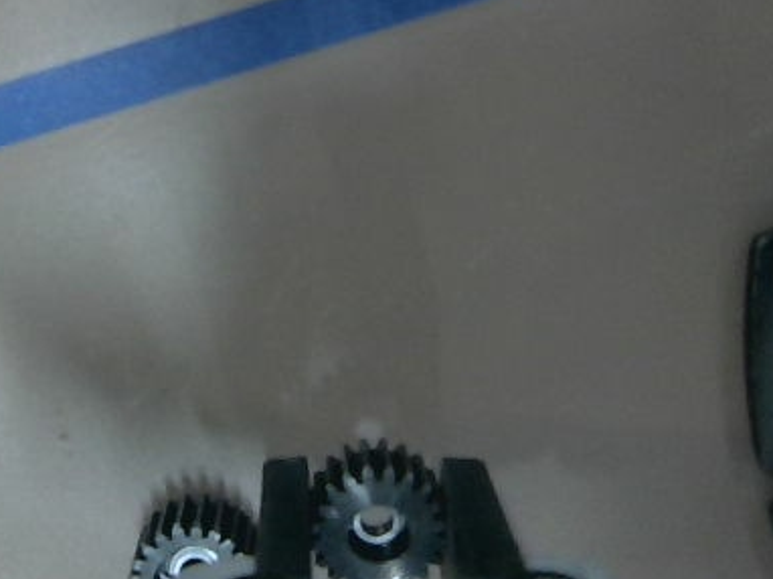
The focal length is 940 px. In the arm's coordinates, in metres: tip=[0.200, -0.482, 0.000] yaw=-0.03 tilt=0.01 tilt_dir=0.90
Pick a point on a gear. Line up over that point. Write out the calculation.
Gear: at (379, 543)
Going straight down, the gripper lands at: (373, 518)
Offset right in the picture ≈ 0.000 m
Offset up in the picture ≈ 0.001 m
Picture right, in the arm's axes = (cos(yaw), sin(yaw)) = (cos(-0.03), sin(-0.03)) = (1.000, -0.030)
Picture up, in the arm's axes = (-sin(yaw), cos(yaw)) = (0.030, 1.000)
Move = offset right · picture right + offset up · picture up = 0.000 · (1.000, -0.030) + 0.001 · (0.030, 1.000) = (0.000, 0.001) m
Goal = tip + move = (0.200, -0.482) + (0.000, 0.001) = (0.200, -0.481) m
Distance to move = √(0.000² + 0.001²) = 0.001 m
Lined up before moving (within 0.02 m)? 0.001 < 0.02, so yes
